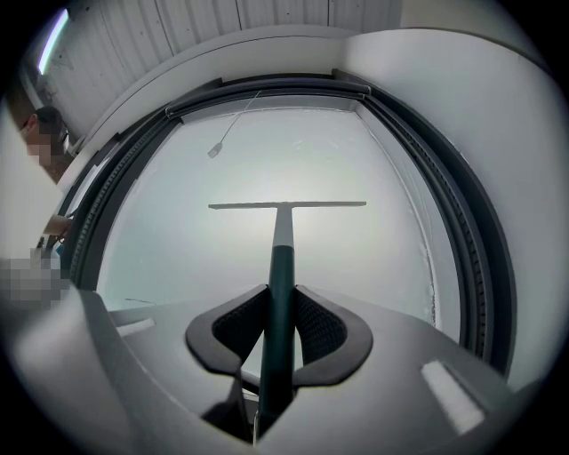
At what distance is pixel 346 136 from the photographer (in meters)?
0.312

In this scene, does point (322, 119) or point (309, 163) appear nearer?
point (309, 163)

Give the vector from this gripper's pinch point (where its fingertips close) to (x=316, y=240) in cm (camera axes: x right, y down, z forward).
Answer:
(5.2, -3.1, 8.2)

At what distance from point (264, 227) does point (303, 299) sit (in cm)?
13.0

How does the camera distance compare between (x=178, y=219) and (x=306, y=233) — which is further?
(x=178, y=219)

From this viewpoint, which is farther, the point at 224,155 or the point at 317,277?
the point at 224,155

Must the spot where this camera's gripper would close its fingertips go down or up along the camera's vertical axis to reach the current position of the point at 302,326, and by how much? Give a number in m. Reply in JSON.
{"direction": "down", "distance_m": 0.022}

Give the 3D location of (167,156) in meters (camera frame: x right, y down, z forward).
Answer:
(-0.387, -0.223, 0.327)

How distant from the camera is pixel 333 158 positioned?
0.268 meters

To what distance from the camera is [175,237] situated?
19.9 cm

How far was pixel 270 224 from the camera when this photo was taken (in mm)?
202

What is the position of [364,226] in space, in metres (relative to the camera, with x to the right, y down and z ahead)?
(0.126, 0.002, 0.196)

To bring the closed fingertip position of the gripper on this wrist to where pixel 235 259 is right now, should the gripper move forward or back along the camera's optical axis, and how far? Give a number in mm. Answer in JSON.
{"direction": "forward", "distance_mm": 73}

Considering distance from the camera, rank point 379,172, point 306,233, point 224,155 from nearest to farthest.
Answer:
point 306,233 → point 379,172 → point 224,155

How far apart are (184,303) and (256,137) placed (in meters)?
0.393

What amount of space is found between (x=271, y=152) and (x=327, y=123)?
0.230 m

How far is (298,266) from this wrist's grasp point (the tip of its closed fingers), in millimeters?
71

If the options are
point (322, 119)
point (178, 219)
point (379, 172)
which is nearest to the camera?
point (178, 219)

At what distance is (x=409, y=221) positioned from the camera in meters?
0.196

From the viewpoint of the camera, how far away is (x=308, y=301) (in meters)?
0.082

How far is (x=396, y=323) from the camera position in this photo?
13.0cm

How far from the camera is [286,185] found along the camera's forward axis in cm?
23.7

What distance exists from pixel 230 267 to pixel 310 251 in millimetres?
113

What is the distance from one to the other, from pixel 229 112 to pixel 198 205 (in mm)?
451

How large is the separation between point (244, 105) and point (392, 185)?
550 mm

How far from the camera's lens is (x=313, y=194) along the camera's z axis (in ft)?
0.740

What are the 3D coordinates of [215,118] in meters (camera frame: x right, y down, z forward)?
(-0.283, -0.429, 0.421)
